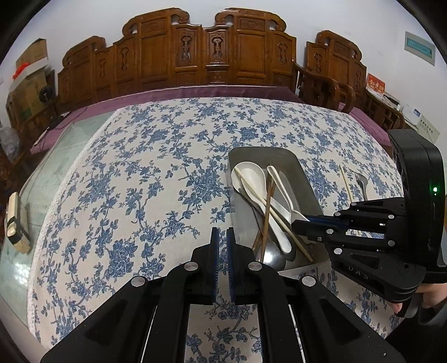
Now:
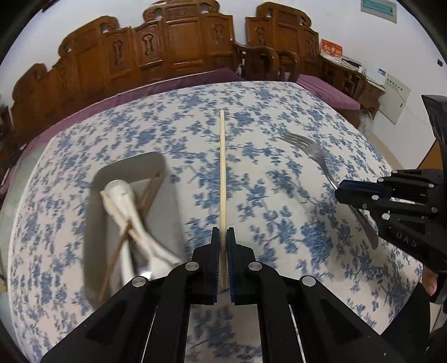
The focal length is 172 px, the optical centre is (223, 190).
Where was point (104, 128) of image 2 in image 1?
[194, 113]
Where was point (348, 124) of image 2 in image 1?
[390, 159]
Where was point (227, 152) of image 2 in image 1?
[319, 164]
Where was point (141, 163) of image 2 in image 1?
[269, 154]
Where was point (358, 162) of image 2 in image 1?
[397, 190]
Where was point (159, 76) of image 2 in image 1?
[223, 80]
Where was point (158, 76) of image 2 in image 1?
[222, 79]
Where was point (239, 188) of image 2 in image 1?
[332, 191]
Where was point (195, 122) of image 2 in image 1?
[288, 133]
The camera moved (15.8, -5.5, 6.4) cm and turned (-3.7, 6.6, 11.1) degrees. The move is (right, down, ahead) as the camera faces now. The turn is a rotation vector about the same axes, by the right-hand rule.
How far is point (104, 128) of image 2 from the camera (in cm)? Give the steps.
In image 1: (194, 113)
Lens distortion: too large to triangulate
Estimated depth: about 39.2 cm
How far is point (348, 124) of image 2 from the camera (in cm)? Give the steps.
In image 1: (390, 159)
Lens distortion: too large to triangulate
Estimated depth: about 41.1 cm
